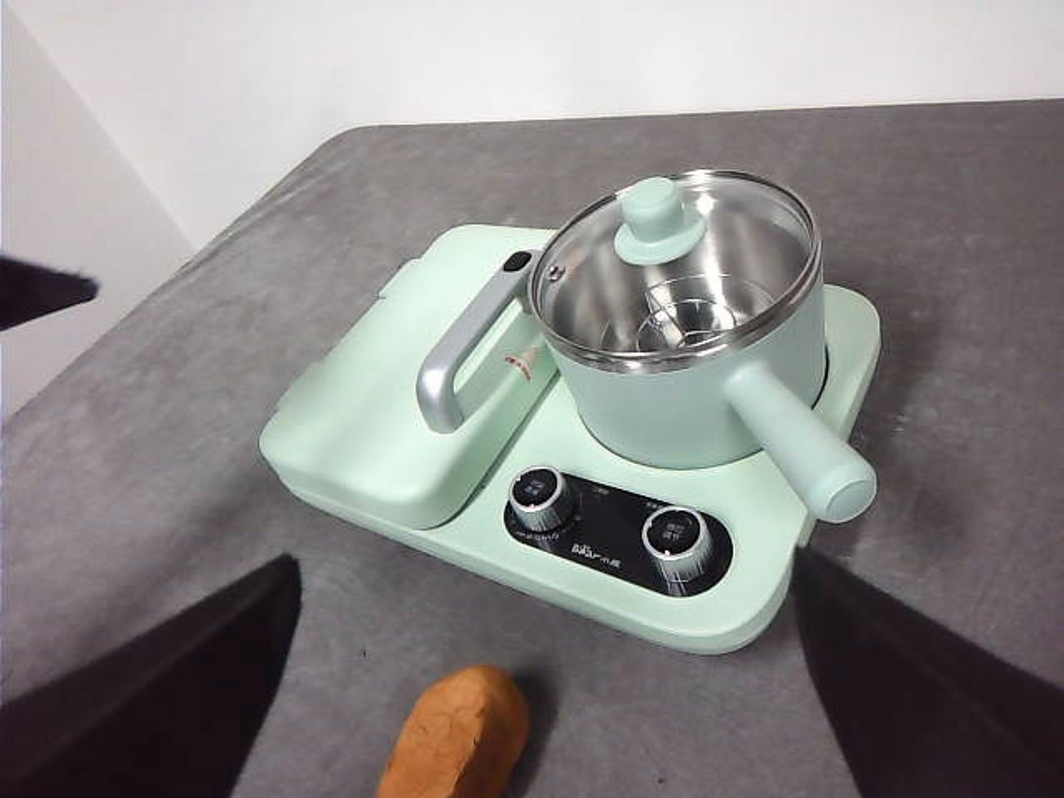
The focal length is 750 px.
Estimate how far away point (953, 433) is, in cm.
44.8
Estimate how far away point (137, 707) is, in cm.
8.1
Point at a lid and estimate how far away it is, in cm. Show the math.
Pixel: (682, 266)
Endpoints: (539, 319), (811, 220)
Apparent size = √((811 − 539)² + (319 − 220)²) = 289 px
True size ≈ 14.9 cm
Depth = focal length × true size / apparent size = 750 × 14.9 / 289 = 38.7 cm
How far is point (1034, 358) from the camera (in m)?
0.466
